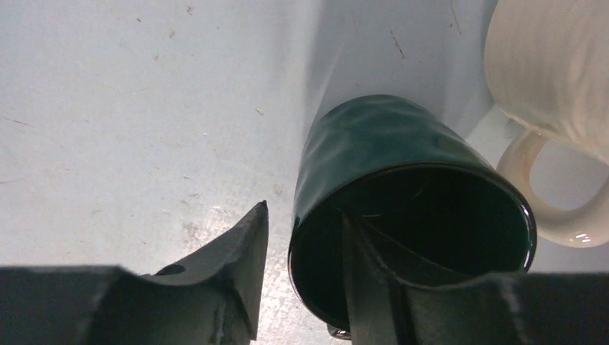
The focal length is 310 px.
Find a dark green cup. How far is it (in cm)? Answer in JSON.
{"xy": [392, 169], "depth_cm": 9.3}
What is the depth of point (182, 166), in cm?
19.0
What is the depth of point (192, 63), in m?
0.159
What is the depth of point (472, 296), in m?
0.037
